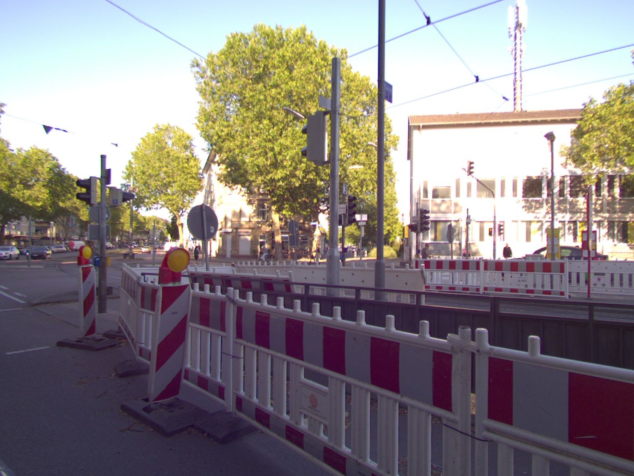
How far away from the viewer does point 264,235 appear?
176ft

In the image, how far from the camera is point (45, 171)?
65.5 meters

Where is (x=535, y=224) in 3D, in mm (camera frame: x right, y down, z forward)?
(18792, -1125, 36747)

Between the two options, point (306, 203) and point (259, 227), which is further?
point (259, 227)

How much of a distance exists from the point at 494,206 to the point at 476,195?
5.78ft

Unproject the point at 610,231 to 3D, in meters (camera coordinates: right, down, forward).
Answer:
(24.56, -0.53, 35.67)

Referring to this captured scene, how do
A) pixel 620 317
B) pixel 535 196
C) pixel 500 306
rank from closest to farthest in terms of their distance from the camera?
pixel 620 317, pixel 500 306, pixel 535 196

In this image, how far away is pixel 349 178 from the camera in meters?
45.0

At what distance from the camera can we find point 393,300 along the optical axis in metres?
6.08

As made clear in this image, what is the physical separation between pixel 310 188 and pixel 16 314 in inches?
1343

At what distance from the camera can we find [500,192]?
121 ft

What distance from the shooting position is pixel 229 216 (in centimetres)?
5440

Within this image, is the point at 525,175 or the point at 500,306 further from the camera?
the point at 525,175

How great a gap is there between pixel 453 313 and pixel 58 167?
3052 inches

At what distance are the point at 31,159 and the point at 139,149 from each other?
51.5 feet

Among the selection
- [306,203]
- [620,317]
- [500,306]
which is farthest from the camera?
[306,203]

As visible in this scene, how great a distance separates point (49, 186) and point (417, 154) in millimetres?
60754

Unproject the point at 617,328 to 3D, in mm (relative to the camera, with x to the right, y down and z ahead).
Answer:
(5582, 1636, 7913)

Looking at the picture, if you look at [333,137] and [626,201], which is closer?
[333,137]

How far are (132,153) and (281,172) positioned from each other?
3733cm

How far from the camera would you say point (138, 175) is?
192 ft

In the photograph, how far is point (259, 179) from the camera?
3534 cm

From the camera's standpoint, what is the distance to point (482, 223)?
37.6 metres
